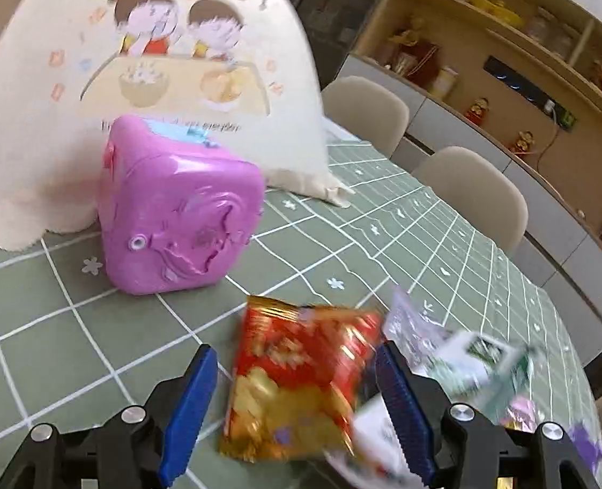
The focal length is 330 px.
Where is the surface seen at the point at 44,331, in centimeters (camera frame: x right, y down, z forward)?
(-12.9, 4.1, 12.4)

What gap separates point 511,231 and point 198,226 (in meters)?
0.972

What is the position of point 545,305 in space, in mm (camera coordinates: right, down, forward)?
(485, 109, 509)

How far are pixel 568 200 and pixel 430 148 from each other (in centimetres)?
69.5

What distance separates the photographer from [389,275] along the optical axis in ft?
1.007

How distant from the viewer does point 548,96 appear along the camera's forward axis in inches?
40.85

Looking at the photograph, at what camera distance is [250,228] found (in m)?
0.187

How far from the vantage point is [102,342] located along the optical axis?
138 millimetres

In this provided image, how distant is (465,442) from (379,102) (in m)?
1.229

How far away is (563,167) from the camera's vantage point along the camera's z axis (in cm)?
107.8

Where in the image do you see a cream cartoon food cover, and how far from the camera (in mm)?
(138, 63), 196 mm

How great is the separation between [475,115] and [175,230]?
4.968 ft

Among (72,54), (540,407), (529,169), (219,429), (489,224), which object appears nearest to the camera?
(219,429)

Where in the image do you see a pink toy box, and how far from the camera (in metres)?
(175,213), 0.143 metres

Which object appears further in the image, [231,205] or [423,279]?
[423,279]

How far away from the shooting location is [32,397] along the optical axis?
98 mm

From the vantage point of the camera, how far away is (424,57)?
1332 millimetres

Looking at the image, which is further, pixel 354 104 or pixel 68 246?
pixel 354 104

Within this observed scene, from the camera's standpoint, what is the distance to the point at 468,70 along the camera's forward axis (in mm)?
1249
